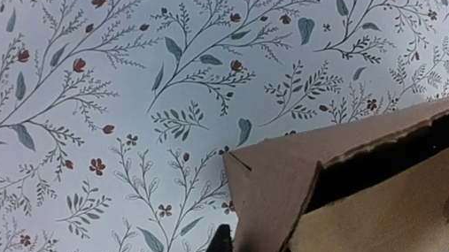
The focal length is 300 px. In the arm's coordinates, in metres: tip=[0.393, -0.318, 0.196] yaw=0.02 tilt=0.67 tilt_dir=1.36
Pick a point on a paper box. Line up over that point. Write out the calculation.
Paper box: at (359, 195)
Where the gripper would land: (212, 179)
Gap right in the picture ≈ 0.046 m
Gap up in the picture ≈ 0.011 m (as if seen from straight overhead; perspective puts the point's pixel below the landing spot)
Picture right, in the arm's axes = (cos(yaw), sin(yaw)) = (cos(0.02), sin(0.02)) = (1.000, 0.020)
Picture up, in the arm's axes = (-sin(yaw), cos(yaw)) = (-0.020, 1.000)
Move = gap right × picture right + gap up × picture up = 0.046 × (1.000, 0.020) + 0.011 × (-0.020, 1.000) = (0.046, 0.012) m
Goal = tip + move = (0.393, -0.318) + (0.046, 0.012) = (0.439, -0.306) m
Distance to move = √(0.046² + 0.012²) = 0.048 m
Lined up before the move (within 0.02 m)? 0.048 ≥ 0.02, so no
